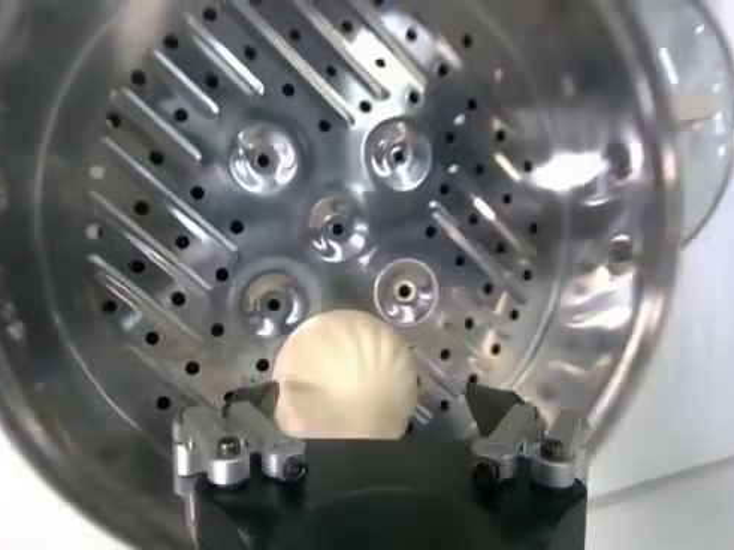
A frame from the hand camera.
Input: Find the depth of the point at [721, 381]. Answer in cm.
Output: 56.9 cm
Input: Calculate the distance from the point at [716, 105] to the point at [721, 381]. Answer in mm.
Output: 306 mm
